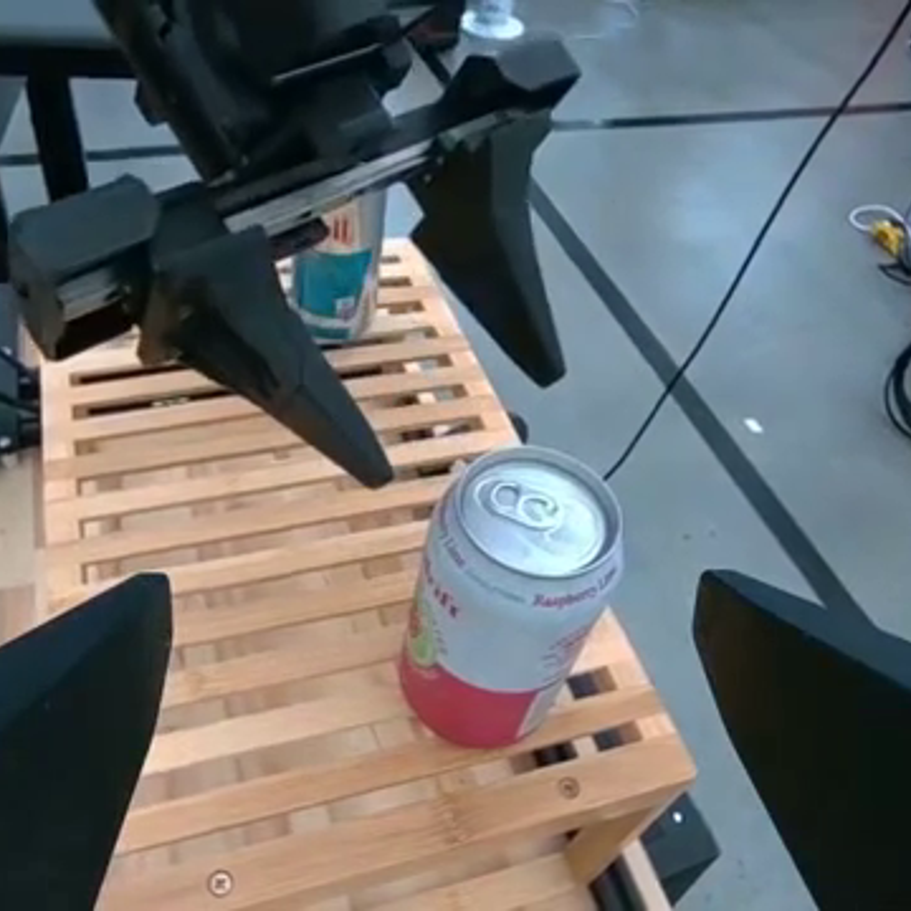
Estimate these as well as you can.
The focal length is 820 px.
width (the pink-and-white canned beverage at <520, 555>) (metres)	0.06
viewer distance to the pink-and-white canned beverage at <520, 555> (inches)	10
